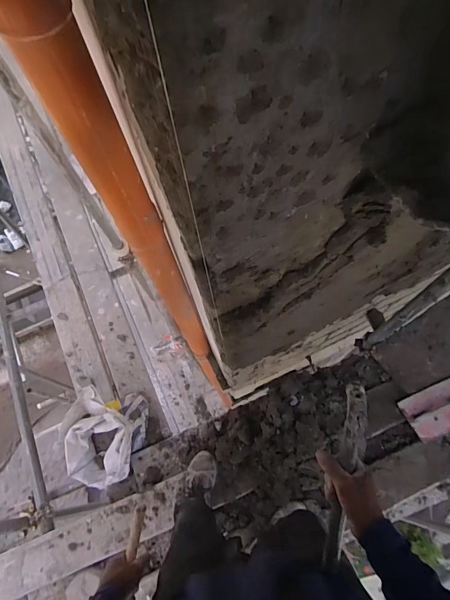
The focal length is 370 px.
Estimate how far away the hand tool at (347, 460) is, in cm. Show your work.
Edges: (359, 381), (334, 562)
Real span across the line of sight ≈ 29.0 cm
Span in the image = √((359 - 334)² + (562 - 381)²) = 183 px
Depth = focal length · real span / span in the image = 370 · 29.0 / 183 = 58.6 cm
